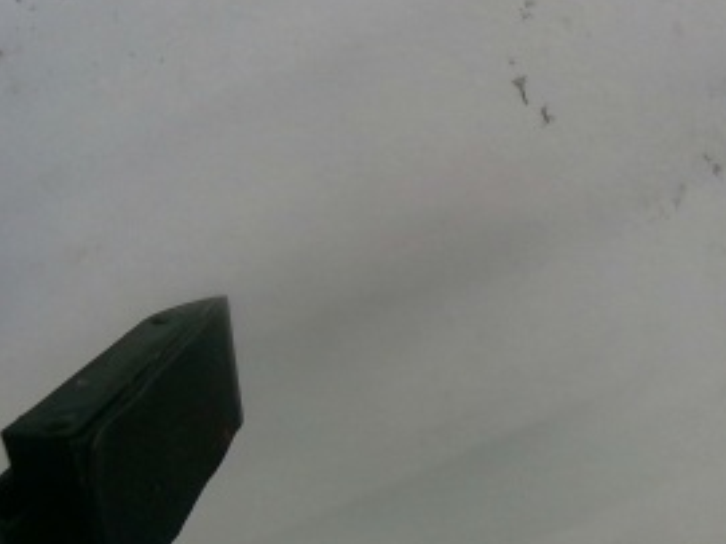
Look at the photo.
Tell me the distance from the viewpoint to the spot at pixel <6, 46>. 0.164 metres or so.
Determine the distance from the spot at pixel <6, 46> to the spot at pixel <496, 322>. approx 0.151 metres
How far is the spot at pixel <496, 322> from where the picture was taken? The depth is 0.169 metres.
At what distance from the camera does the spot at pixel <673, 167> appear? About 0.159 metres from the camera.
